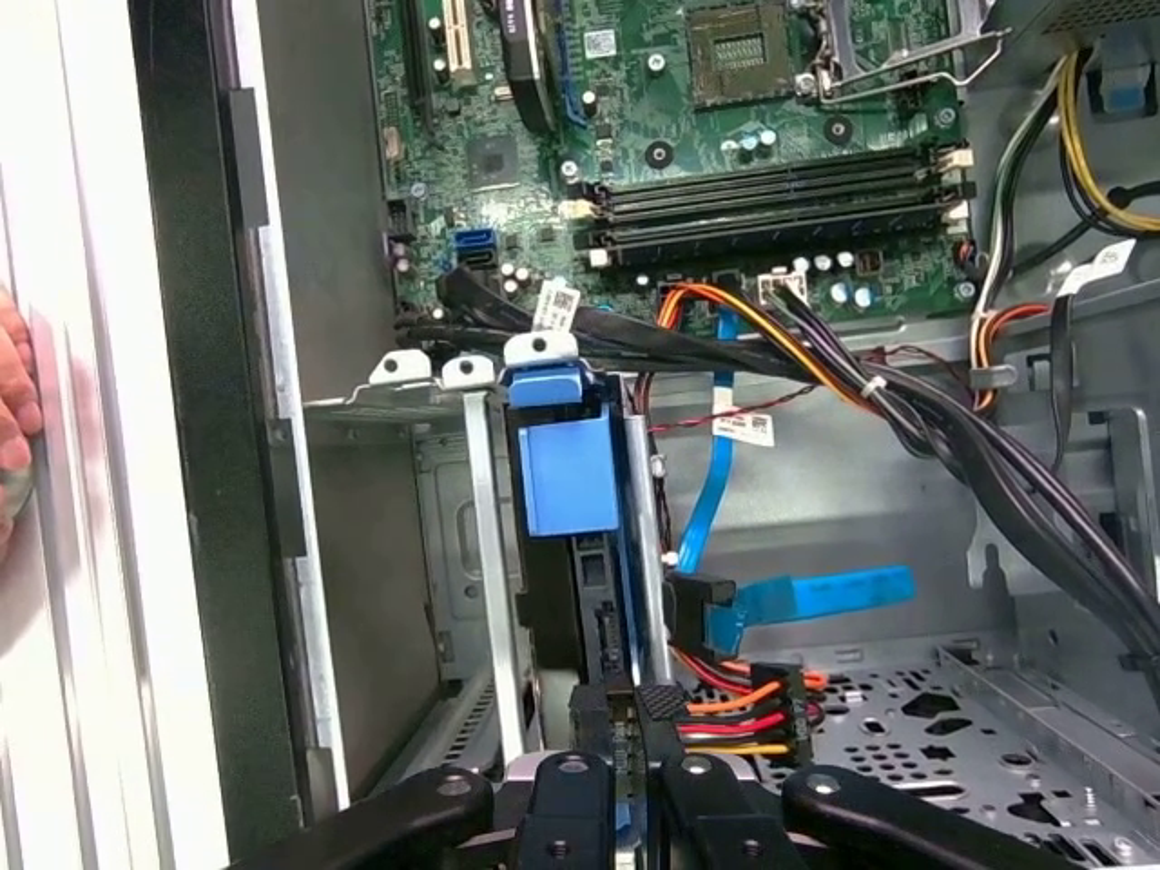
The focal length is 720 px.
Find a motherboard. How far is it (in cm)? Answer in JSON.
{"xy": [622, 149], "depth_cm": 30.6}
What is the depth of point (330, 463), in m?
0.228
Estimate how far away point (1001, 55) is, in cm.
27.6
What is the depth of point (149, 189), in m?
0.159
